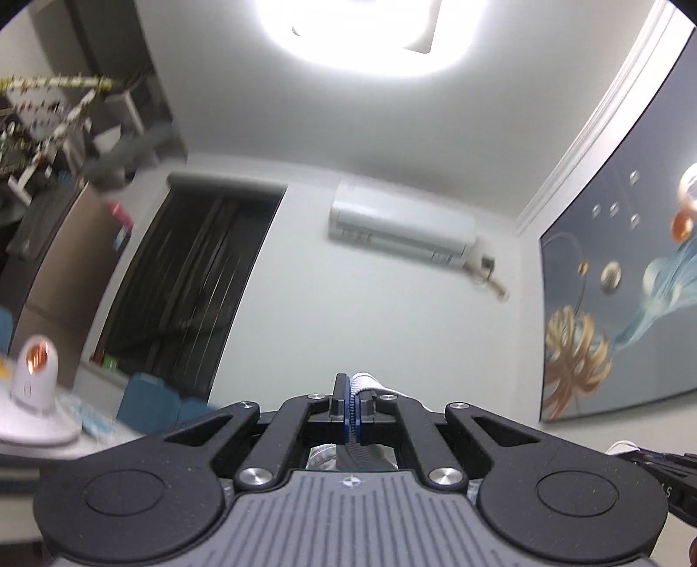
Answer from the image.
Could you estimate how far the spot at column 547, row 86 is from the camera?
3.7 feet.
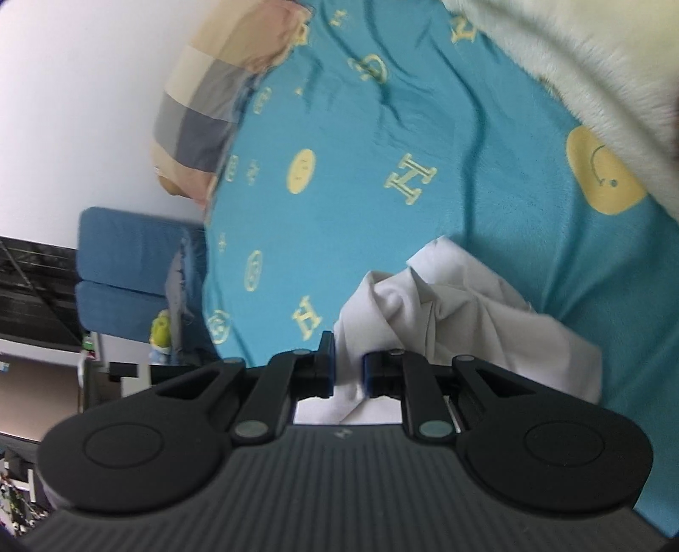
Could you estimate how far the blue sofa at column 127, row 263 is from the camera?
3.9 feet.
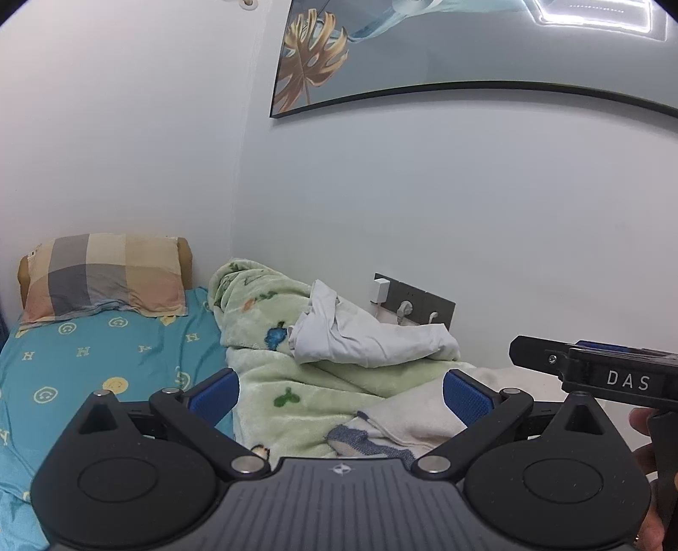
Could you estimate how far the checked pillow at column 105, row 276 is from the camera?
3.3 feet.
